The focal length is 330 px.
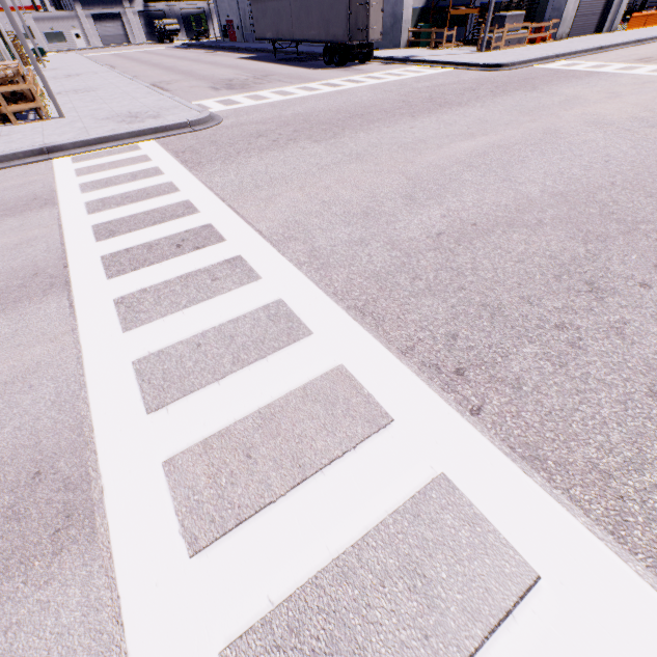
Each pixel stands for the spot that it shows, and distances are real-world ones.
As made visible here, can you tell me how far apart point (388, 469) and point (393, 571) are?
0.68 meters

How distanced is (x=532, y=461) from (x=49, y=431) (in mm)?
4291

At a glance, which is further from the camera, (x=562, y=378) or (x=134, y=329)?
(x=134, y=329)

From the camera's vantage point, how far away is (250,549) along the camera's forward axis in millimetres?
2336

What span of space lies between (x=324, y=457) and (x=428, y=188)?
5.99 meters

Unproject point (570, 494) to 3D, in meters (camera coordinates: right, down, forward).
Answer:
(1.81, 1.25, 2.49)

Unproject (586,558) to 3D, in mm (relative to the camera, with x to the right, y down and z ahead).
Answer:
(1713, 1528, 2195)

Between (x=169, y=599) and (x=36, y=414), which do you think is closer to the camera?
(x=169, y=599)

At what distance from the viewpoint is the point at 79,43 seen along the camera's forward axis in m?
61.1

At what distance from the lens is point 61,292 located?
15.6 feet

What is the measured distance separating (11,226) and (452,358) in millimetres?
8353

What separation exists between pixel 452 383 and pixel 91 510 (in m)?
3.25

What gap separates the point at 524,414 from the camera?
2.98 m

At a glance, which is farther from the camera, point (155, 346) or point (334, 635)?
point (155, 346)

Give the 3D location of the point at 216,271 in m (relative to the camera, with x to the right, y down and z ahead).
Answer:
(-1.67, -0.85, 4.95)

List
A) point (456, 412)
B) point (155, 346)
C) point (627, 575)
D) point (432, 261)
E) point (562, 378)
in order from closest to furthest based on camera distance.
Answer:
1. point (627, 575)
2. point (456, 412)
3. point (562, 378)
4. point (155, 346)
5. point (432, 261)

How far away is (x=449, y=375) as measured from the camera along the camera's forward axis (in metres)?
3.35

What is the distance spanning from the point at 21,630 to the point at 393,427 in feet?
9.34

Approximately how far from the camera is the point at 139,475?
276 cm

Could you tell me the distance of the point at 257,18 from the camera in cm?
2894

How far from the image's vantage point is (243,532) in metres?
2.41

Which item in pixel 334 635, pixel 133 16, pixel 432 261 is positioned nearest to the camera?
pixel 334 635

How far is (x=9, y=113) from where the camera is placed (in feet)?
39.6
